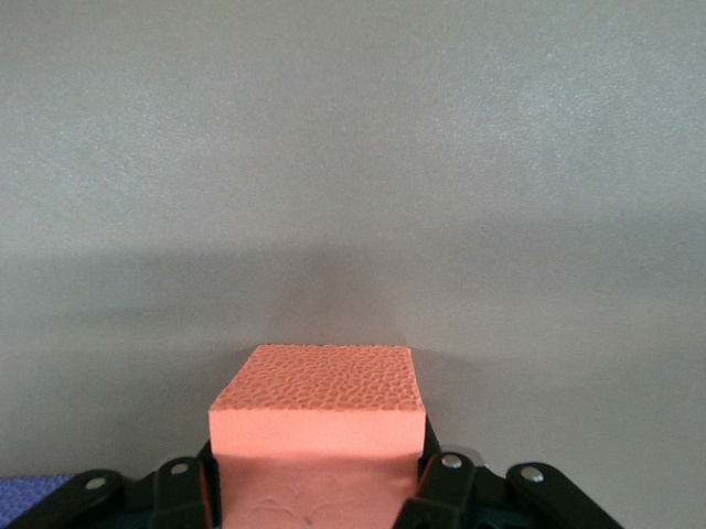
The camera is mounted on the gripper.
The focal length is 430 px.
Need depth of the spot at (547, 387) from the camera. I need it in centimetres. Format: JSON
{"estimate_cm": 17.0}

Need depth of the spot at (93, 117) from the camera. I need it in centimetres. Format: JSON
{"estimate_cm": 16.2}

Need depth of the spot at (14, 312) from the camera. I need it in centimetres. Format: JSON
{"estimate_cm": 17.7}

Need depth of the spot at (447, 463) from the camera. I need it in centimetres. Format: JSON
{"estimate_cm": 11.2}

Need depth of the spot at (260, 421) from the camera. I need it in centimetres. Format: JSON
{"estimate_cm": 11.1}

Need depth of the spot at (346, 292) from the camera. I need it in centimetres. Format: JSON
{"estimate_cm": 16.8}

